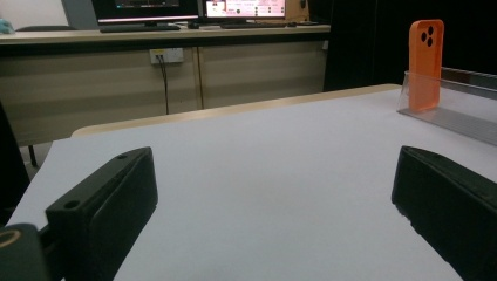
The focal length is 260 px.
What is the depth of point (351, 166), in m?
0.305
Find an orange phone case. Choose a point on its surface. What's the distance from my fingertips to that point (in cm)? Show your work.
Where the fingertips would meet: pixel (270, 157), depth ≈ 11.4 cm
Orange phone case: pixel (427, 28), depth ≈ 42.4 cm
Ahead = object depth − fingertip depth = 42.4 − 11.4 = 31.0 cm
Right of the fingertips ≈ 29.0 cm
Down from the fingertips ≈ -19.6 cm
Total distance = √(ahead² + right² + down²) = √(31.0² + 29.0² + (-19.6)²) = 46.8 cm
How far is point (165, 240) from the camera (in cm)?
21.0
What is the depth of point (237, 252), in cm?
20.0
